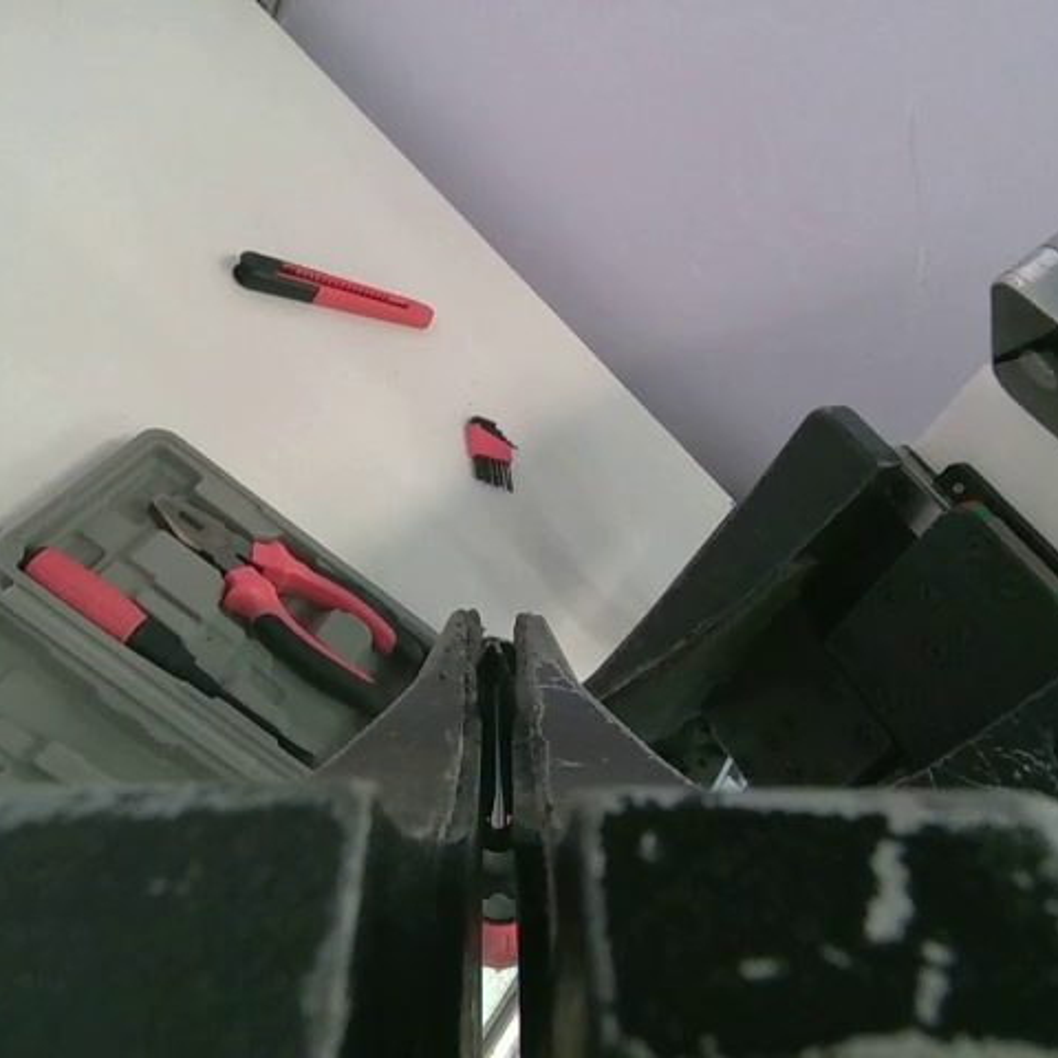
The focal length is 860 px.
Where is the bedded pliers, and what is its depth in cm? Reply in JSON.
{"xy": [265, 574], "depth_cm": 43.9}
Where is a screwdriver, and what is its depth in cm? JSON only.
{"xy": [78, 585], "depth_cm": 37.4}
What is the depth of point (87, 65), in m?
0.627
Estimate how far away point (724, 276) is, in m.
0.774
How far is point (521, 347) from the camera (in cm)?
74.1
